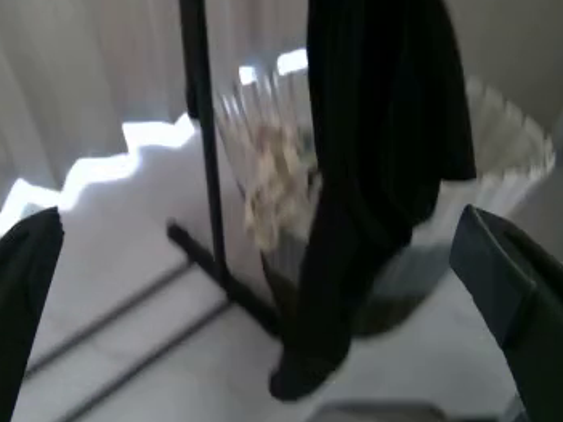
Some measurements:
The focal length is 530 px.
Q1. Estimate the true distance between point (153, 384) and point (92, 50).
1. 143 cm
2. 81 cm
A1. 2.

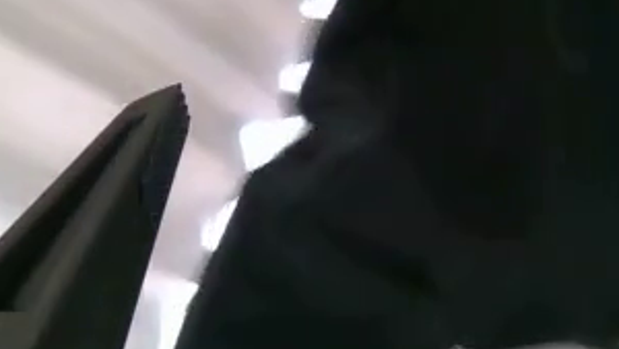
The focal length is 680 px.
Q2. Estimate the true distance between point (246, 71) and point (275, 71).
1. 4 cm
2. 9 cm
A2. 2.

